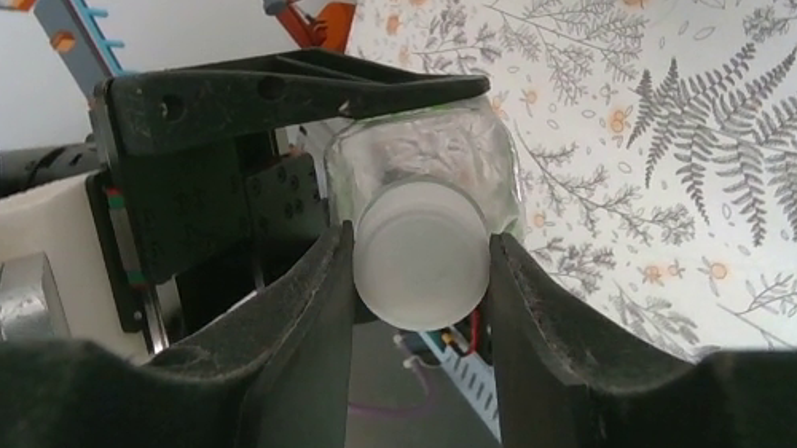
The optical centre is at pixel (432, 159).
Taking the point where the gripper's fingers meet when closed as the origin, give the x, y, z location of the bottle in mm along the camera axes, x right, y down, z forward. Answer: (0, -14, -6)
